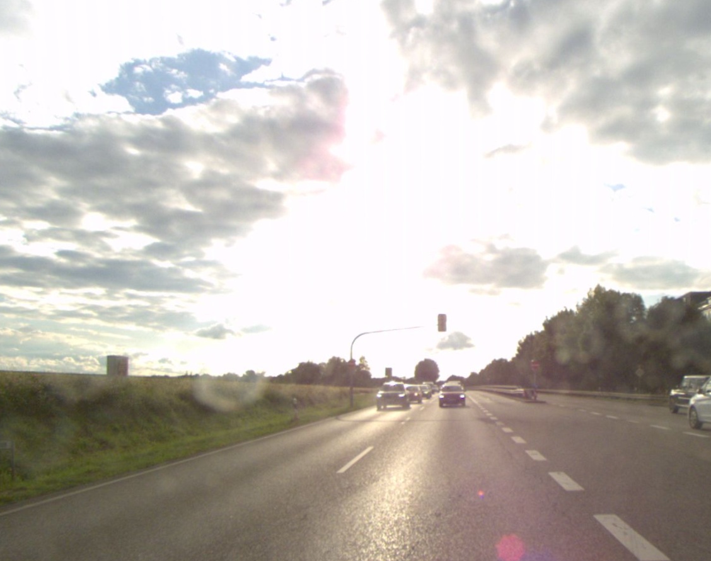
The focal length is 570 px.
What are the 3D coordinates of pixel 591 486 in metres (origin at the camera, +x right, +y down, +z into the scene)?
(3.63, 3.11, 7.94)

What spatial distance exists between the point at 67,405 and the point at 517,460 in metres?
12.9

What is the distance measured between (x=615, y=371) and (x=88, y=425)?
5939cm

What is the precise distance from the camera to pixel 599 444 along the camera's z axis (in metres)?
13.1

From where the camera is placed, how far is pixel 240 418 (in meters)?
27.0

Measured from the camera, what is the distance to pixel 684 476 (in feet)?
27.4

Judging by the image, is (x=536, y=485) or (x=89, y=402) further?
(x=89, y=402)

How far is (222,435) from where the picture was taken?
19.9 metres

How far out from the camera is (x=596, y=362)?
61057 millimetres

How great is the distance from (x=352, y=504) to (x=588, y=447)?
24.7 feet

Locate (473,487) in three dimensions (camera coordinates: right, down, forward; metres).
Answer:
(1.87, 3.21, 8.41)

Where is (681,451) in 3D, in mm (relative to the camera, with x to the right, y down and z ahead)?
(7367, 3760, 11471)

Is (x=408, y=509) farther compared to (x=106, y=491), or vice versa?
(x=106, y=491)

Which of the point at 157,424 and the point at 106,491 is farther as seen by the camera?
the point at 157,424

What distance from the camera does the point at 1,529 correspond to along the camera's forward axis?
7258 mm

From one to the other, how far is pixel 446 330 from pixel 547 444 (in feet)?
87.9

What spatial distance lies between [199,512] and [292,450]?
22.6 feet

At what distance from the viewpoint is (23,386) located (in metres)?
16.6

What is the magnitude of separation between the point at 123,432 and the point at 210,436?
3292mm

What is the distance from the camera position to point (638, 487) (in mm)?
7694

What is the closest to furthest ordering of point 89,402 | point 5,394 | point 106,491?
point 106,491, point 5,394, point 89,402

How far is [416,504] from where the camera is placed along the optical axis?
290 inches

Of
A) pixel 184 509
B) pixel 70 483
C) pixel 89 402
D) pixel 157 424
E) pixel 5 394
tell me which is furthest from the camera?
pixel 157 424
